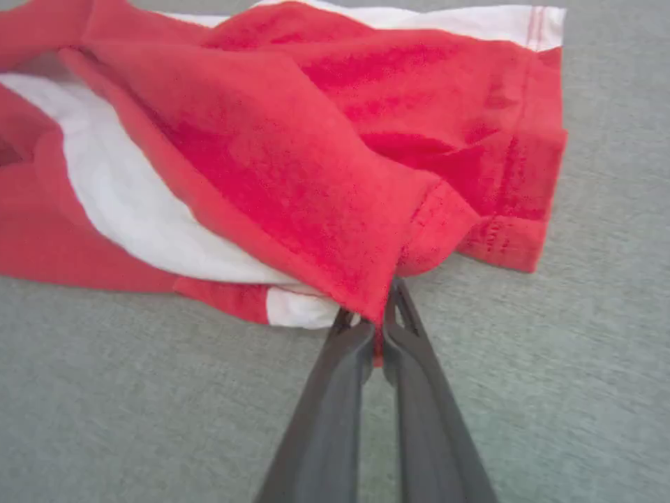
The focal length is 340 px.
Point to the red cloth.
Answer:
(308, 174)

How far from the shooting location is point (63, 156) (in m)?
0.15

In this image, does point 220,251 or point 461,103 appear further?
point 461,103

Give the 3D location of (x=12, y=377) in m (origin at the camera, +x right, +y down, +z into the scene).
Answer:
(-0.138, 0.054, 0.154)

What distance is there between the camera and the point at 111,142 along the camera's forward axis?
14.3 centimetres

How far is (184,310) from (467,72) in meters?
0.17

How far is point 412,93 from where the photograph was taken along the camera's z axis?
0.521 ft

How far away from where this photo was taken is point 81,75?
0.14 metres

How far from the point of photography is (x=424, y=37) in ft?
0.55

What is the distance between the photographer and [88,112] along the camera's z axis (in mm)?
151

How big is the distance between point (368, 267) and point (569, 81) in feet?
0.51

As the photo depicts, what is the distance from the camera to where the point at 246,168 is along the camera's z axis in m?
0.12

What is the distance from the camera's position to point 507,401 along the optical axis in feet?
0.36

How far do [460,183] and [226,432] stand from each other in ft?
0.42

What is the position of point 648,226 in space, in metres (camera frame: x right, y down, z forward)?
(0.124, -0.010, 0.124)

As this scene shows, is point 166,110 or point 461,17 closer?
point 166,110

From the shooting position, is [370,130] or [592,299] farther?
[370,130]

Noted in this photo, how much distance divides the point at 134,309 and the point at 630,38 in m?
0.29
